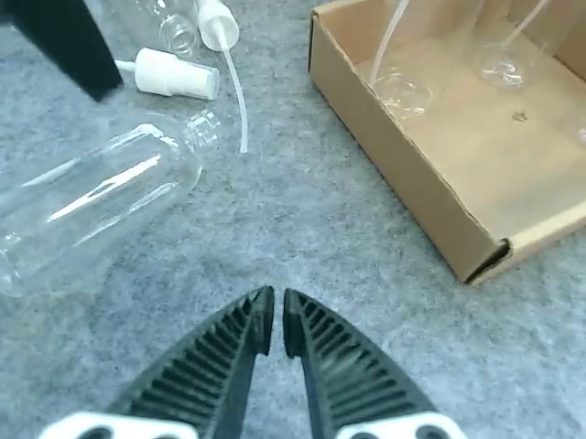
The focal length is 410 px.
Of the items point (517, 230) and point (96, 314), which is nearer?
point (96, 314)

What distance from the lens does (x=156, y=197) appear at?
202 millimetres

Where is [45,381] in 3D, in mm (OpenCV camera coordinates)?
(-99, 62, 159)

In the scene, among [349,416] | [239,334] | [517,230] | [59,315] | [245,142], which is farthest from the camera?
[245,142]

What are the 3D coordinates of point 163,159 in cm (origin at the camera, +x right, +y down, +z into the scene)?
(-7.3, -3.1, 21.4)

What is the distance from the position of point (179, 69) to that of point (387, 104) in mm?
116

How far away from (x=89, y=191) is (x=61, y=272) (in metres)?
0.043

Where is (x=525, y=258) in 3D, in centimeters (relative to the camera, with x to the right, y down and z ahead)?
(10.2, 1.8, 19.2)

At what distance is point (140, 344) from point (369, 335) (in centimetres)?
9.3

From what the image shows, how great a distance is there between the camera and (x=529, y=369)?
16.7cm

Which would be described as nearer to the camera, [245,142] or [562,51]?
[245,142]

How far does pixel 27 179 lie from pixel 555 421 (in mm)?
257

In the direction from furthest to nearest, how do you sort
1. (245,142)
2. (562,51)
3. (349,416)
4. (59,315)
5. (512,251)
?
(562,51) → (245,142) → (59,315) → (512,251) → (349,416)

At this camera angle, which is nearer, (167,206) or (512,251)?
(512,251)

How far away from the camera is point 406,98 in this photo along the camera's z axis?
237mm

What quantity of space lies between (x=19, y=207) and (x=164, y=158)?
2.76 inches

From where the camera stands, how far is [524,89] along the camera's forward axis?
0.807 feet

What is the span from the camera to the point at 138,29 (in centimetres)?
26.6

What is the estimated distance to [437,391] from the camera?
0.529 ft

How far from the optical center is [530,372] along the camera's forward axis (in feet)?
0.544

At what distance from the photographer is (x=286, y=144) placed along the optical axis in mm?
222

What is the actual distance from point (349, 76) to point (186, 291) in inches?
4.94

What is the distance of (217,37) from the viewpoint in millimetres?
257
